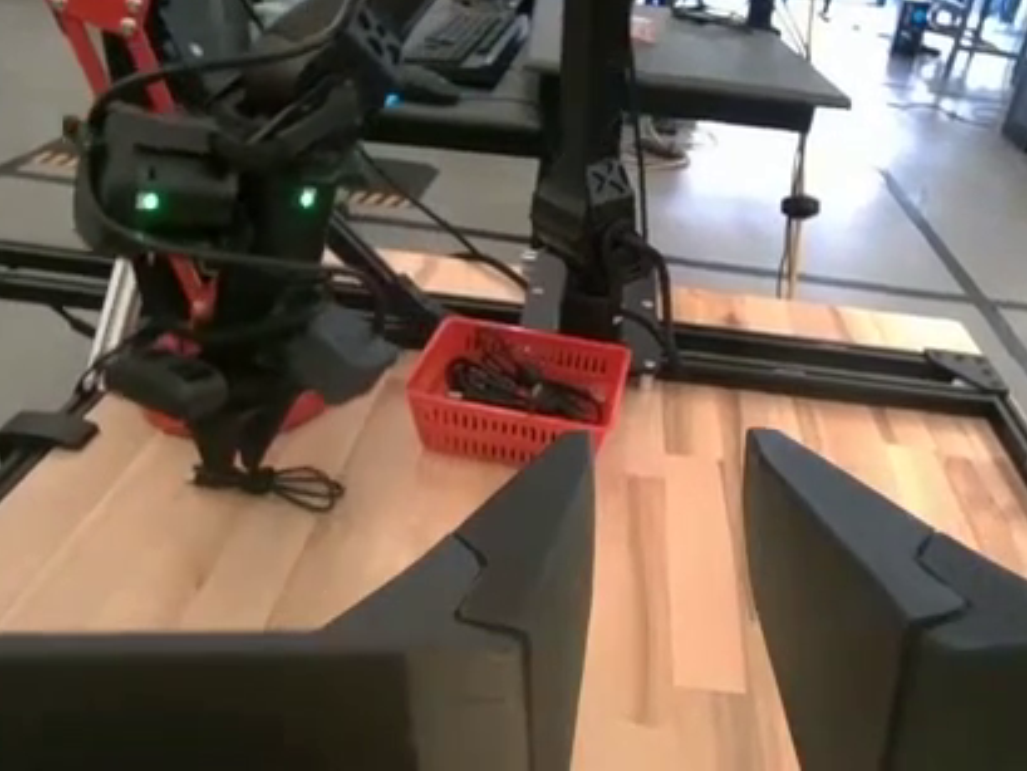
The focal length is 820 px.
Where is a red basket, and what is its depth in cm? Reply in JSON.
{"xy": [473, 430], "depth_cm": 57.3}
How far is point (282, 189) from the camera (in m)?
0.447
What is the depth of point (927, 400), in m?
0.715
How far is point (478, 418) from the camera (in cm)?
56.6
